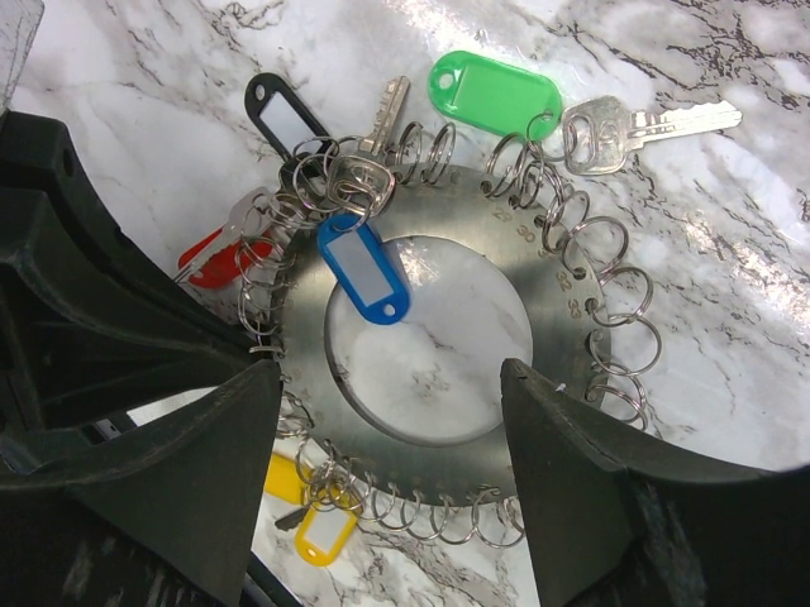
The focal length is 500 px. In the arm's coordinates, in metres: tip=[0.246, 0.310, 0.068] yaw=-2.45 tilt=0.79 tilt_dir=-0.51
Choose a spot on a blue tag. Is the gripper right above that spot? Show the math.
Blue tag: at (367, 275)
Spot straight below the gripper: (439, 335)
Offset right in the image ≈ -0.028 m
Offset up in the image ≈ 0.024 m
Image right, in the arm's axes = (cos(yaw), sin(yaw)) = (cos(-2.45), sin(-2.45)) = (-0.770, -0.638)
Image up, in the arm's axes = (-sin(yaw), cos(yaw)) = (0.638, -0.770)
Move = offset right * image right + offset up * image up = -0.028 * (-0.770, -0.638) + 0.024 * (0.638, -0.770) = (0.037, -0.001) m
Goal = tip + move = (0.246, 0.310) + (0.037, -0.001) = (0.283, 0.309) m
Distance to move = sqrt(0.037^2 + (-0.001)^2) = 0.037 m
Lined up (within 0.02 m)? 0.037 >= 0.02, so no
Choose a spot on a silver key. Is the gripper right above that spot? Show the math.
Silver key: at (616, 132)
Spot straight below the gripper: (439, 335)
Offset right in the image ≈ 0.063 m
Offset up in the image ≈ 0.074 m
Image right, in the arm's axes = (cos(yaw), sin(yaw)) = (cos(-2.45), sin(-2.45)) = (-0.770, -0.638)
Image up, in the arm's axes = (-sin(yaw), cos(yaw)) = (0.638, -0.770)
Move = offset right * image right + offset up * image up = 0.063 * (-0.770, -0.638) + 0.074 * (0.638, -0.770) = (-0.001, -0.097) m
Goal = tip + move = (0.246, 0.310) + (-0.001, -0.097) = (0.245, 0.213) m
Distance to move = sqrt((-0.001)^2 + (-0.097)^2) = 0.097 m
Lined up (within 0.02 m)? 0.097 >= 0.02, so no
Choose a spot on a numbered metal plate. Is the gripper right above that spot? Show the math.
Numbered metal plate: at (451, 209)
Spot straight below the gripper: (439, 335)
Offset right in the image ≈ 0.005 m
Offset up in the image ≈ 0.050 m
Image right, in the arm's axes = (cos(yaw), sin(yaw)) = (cos(-2.45), sin(-2.45)) = (-0.770, -0.638)
Image up, in the arm's axes = (-sin(yaw), cos(yaw)) = (0.638, -0.770)
Move = offset right * image right + offset up * image up = 0.005 * (-0.770, -0.638) + 0.050 * (0.638, -0.770) = (0.028, -0.042) m
Goal = tip + move = (0.246, 0.310) + (0.028, -0.042) = (0.274, 0.268) m
Distance to move = sqrt(0.028^2 + (-0.042)^2) = 0.050 m
Lined up (within 0.02 m)? 0.050 >= 0.02, so no
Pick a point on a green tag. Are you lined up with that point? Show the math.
Green tag: at (494, 95)
Spot straight below the gripper: (439, 335)
Offset right in the image ≈ 0.021 m
Offset up in the image ≈ 0.089 m
Image right, in the arm's axes = (cos(yaw), sin(yaw)) = (cos(-2.45), sin(-2.45)) = (-0.770, -0.638)
Image up, in the arm's axes = (-sin(yaw), cos(yaw)) = (0.638, -0.770)
Move = offset right * image right + offset up * image up = 0.021 * (-0.770, -0.638) + 0.089 * (0.638, -0.770) = (0.041, -0.082) m
Goal = tip + move = (0.246, 0.310) + (0.041, -0.082) = (0.287, 0.228) m
Distance to move = sqrt(0.041^2 + (-0.082)^2) = 0.092 m
Lined up (within 0.02 m)? 0.092 >= 0.02, so no
